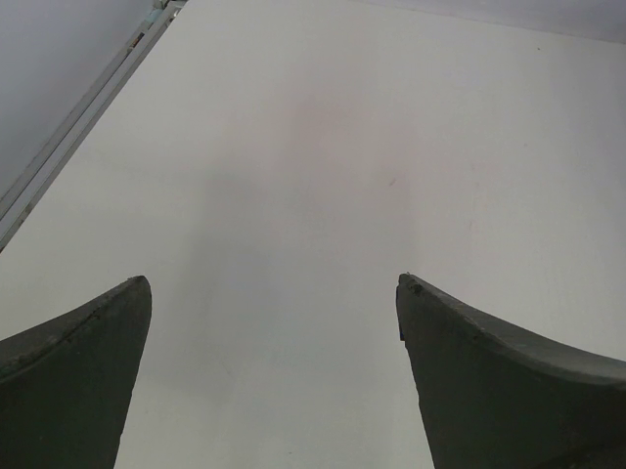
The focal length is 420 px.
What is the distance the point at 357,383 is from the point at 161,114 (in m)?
0.26

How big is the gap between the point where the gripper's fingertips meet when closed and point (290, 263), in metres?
0.12

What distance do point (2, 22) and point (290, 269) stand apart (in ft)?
0.92

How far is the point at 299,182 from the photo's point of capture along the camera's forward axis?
1.027 ft

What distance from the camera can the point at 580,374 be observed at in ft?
0.22

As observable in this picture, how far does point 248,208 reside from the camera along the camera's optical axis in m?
0.29

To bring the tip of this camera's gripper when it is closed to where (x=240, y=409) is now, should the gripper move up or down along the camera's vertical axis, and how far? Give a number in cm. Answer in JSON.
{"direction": "down", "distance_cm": 7.5}

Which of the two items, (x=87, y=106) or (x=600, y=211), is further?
(x=87, y=106)

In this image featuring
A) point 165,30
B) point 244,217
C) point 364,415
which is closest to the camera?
point 364,415

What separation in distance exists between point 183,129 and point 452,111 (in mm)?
228

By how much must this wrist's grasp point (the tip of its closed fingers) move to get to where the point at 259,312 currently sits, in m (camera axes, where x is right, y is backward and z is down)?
(-0.018, -0.104, 0.029)

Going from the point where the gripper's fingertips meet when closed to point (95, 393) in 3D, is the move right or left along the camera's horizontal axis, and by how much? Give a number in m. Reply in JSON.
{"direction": "left", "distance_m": 0.039}

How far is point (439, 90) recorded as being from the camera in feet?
1.27

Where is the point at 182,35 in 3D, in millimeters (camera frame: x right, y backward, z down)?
(-129, -404, -196)

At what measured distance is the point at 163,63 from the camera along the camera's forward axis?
1.238 ft

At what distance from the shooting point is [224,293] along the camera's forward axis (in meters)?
0.26

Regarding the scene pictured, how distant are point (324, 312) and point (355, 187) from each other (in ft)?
0.34

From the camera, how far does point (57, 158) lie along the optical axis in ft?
1.07

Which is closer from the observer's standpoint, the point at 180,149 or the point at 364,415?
the point at 364,415

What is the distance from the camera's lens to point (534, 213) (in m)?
0.32

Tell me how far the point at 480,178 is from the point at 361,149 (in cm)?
9.2

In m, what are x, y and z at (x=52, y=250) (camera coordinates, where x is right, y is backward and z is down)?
(-0.172, -0.261, 0.011)

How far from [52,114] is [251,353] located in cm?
29.2

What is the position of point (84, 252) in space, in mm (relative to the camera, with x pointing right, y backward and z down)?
(-150, -263, 12)

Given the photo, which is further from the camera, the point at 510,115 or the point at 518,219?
the point at 510,115

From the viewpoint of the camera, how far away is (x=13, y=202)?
31.0cm

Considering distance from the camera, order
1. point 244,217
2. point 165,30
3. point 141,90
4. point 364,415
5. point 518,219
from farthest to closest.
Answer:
point 165,30 → point 141,90 → point 518,219 → point 244,217 → point 364,415
